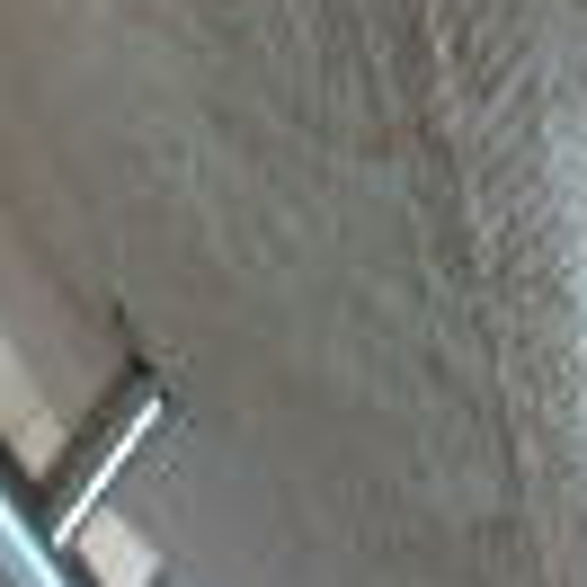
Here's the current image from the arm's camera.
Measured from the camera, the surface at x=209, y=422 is 17 centimeters away.
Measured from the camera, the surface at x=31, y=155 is 16 centimeters away.
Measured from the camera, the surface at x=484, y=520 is 10 centimeters away.
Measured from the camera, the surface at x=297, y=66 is 8 centimeters away.
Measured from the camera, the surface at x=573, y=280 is 7 centimeters away.
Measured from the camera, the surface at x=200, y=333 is 14 centimeters away.
